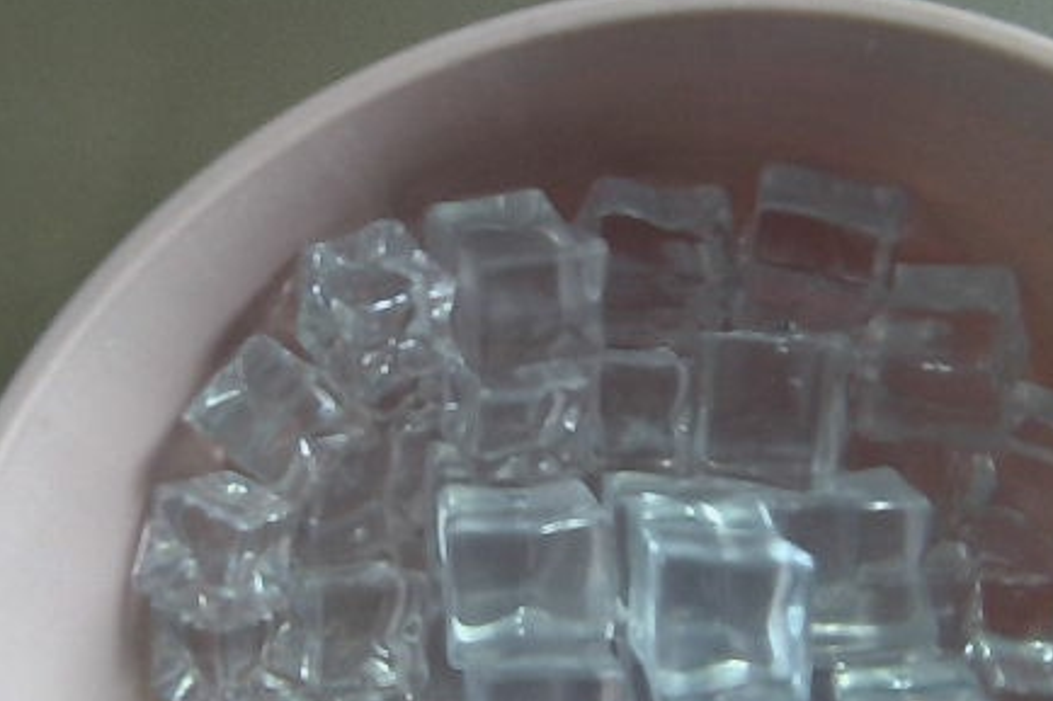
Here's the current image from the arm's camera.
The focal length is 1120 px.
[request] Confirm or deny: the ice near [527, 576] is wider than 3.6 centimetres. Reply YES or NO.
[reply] NO
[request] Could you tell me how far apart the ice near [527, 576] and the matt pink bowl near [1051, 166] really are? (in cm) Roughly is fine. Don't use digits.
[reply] nine centimetres
